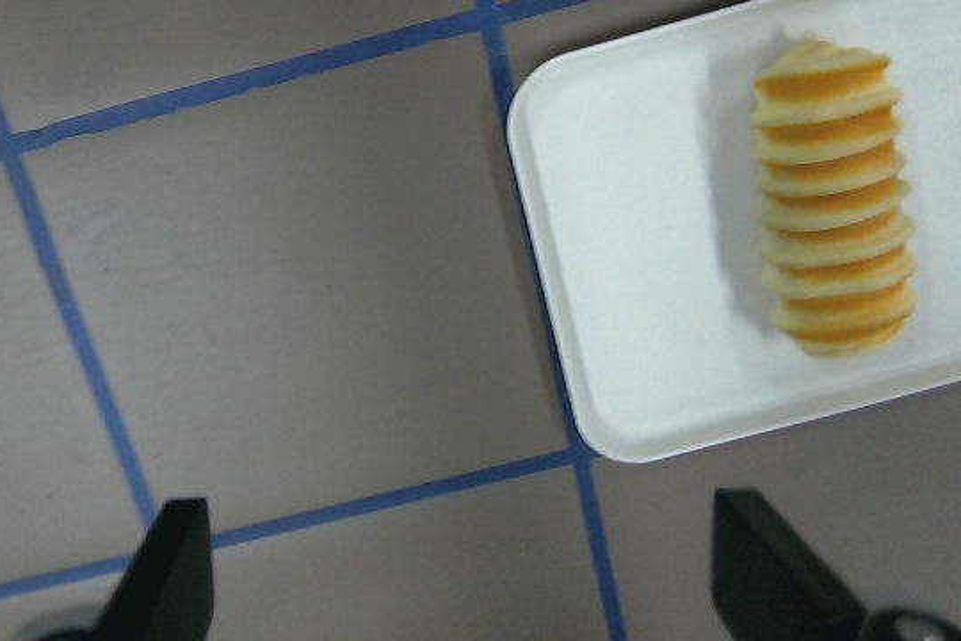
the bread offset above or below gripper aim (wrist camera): up 4.3 centimeters
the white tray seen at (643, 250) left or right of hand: right
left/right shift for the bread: right 17.7 centimeters
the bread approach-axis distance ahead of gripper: 20.7 centimeters
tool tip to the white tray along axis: 25.6 centimeters
